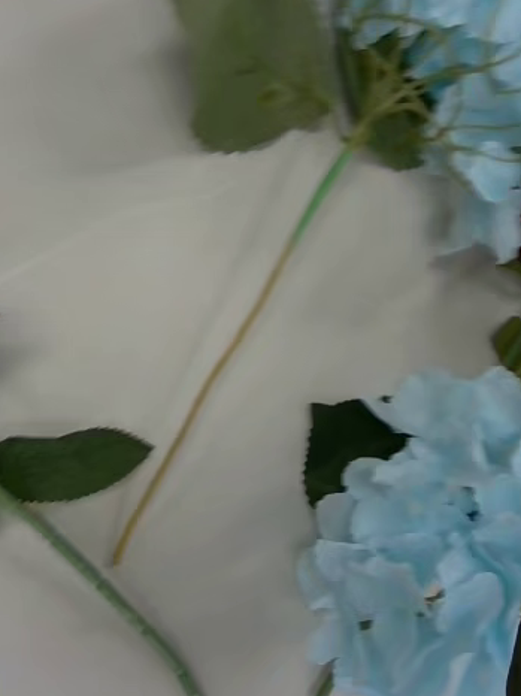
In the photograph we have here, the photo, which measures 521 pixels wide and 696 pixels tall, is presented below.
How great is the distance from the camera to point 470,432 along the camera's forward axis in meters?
0.243

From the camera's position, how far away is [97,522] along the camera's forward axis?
0.240 metres

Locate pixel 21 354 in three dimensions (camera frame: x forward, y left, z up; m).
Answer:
(0.220, 0.090, -0.003)

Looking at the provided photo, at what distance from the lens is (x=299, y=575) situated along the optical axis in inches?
11.15

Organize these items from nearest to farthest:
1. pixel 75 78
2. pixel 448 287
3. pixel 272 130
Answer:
pixel 75 78, pixel 272 130, pixel 448 287

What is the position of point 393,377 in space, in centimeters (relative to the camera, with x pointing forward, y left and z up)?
(29.5, -6.7, -1.5)

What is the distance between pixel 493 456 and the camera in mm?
242

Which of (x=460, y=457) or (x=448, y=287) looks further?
(x=448, y=287)

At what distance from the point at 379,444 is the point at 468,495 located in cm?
6.0

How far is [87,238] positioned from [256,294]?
0.075 meters

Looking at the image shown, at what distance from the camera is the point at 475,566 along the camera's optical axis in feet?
0.685

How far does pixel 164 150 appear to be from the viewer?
234mm

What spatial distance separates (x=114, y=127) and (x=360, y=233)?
12.1cm

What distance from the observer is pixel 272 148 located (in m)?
0.254

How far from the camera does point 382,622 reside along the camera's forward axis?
0.747 feet

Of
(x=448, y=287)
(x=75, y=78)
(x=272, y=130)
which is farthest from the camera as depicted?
(x=448, y=287)

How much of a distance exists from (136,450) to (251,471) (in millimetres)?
56

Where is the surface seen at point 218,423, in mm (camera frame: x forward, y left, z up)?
(258, 18, -33)

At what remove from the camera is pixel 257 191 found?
0.253 meters

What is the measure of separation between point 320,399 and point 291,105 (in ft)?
0.438

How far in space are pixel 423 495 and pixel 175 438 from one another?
105 mm

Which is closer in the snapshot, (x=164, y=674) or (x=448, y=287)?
(x=164, y=674)

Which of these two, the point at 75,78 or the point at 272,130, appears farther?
the point at 272,130
